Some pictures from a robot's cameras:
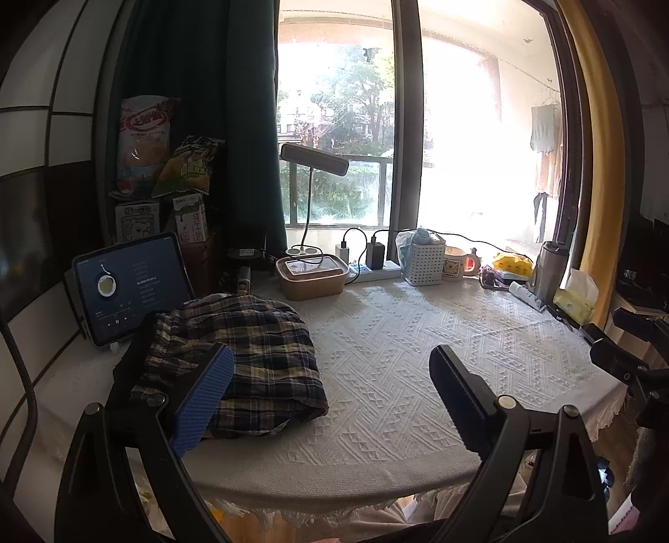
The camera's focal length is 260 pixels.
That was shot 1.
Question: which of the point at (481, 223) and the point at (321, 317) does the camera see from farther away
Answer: As for the point at (481, 223) and the point at (321, 317), the farther away is the point at (481, 223).

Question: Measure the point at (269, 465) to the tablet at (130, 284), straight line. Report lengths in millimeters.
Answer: The estimated distance from the tablet at (130, 284) to the point at (269, 465) is 407 mm.

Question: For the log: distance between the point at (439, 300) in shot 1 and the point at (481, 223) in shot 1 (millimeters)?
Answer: The distance from the point at (439, 300) in shot 1 to the point at (481, 223) in shot 1 is 1760 mm.

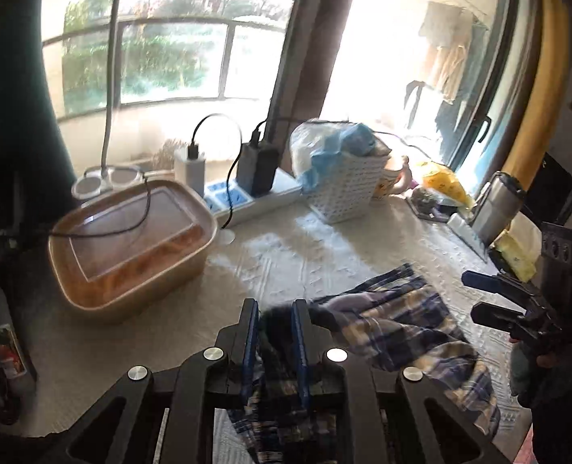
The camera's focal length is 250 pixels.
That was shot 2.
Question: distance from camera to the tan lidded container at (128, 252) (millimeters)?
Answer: The range from the camera to the tan lidded container at (128, 252) is 181 mm.

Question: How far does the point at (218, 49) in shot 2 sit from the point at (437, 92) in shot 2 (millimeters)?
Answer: A straight line from the point at (437, 92) in shot 2 to the point at (218, 49) in shot 2 would be 1533 mm long.

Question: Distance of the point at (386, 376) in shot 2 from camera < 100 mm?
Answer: yes

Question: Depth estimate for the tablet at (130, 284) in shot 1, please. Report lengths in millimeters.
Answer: The image puts the tablet at (130, 284) in shot 1 at a depth of 385 mm.

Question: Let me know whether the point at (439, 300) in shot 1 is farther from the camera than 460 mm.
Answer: yes

